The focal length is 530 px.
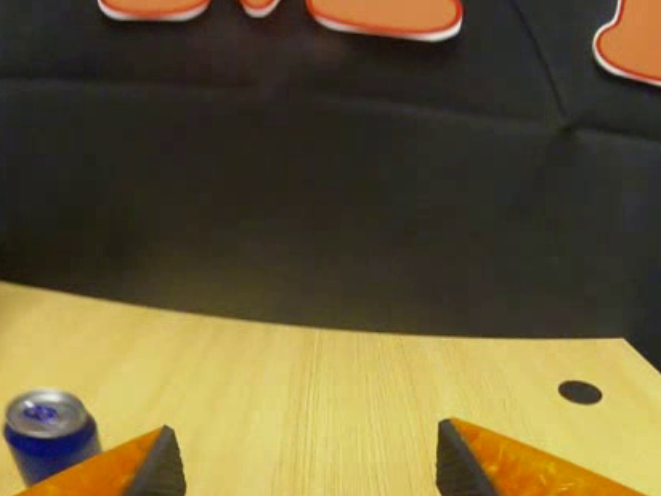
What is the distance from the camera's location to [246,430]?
1.493ft

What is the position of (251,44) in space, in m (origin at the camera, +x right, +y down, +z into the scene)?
(-0.079, -0.236, 0.484)

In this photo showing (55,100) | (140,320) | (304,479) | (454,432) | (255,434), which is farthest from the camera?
(140,320)

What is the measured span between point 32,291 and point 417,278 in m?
0.534

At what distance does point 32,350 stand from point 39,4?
458 mm

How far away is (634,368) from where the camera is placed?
0.600 m

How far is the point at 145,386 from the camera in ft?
1.633

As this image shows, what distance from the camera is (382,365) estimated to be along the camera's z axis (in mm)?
595

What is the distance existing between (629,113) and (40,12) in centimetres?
69.8

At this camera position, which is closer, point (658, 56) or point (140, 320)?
point (658, 56)

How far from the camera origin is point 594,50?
478 millimetres

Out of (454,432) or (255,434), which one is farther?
(255,434)

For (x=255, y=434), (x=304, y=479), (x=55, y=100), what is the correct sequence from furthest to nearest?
1. (x=55, y=100)
2. (x=255, y=434)
3. (x=304, y=479)

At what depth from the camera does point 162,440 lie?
14.2cm

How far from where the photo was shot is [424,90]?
0.508 meters

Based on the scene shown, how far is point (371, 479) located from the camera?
40.8 cm

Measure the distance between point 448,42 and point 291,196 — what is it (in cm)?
25.6

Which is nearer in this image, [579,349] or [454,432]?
[454,432]

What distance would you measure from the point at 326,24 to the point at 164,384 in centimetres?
45.3

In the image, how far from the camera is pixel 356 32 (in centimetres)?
47.6

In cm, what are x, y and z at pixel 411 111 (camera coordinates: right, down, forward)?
(8.7, -16.1, 51.9)

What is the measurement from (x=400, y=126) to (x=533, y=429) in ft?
1.287

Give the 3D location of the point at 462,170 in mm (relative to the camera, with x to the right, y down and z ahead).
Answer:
(148, -94, 552)
